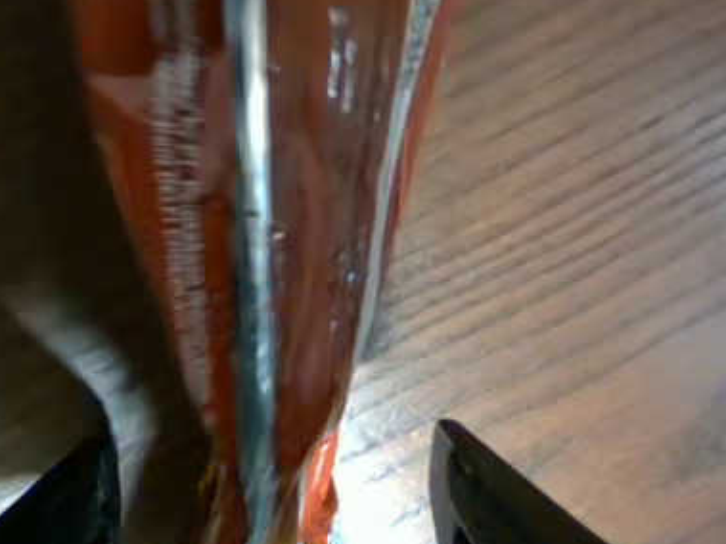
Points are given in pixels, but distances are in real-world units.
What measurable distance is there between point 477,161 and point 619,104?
0.094 ft

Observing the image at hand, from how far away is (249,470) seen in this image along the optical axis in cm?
7.3

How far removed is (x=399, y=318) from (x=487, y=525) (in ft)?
0.131

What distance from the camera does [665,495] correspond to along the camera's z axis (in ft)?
0.572

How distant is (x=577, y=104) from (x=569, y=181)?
0.044ft

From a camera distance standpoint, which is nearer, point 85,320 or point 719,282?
point 85,320

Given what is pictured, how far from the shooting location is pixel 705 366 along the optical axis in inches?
6.23

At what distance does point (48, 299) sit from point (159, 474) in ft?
0.123

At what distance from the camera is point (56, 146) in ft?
0.242

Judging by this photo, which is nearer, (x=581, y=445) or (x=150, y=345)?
(x=150, y=345)

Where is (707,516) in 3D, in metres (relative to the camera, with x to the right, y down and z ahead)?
(0.093, 0.067, 0.189)

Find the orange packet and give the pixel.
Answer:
(249, 202)

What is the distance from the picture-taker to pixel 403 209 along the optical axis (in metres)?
0.096

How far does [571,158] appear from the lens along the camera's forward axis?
0.114 metres

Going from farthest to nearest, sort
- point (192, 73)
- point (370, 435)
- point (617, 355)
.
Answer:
point (617, 355)
point (370, 435)
point (192, 73)

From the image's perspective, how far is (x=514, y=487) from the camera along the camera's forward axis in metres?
0.075

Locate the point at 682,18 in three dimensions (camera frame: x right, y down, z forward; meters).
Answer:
(0.053, -0.043, 0.112)

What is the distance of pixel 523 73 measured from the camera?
102mm
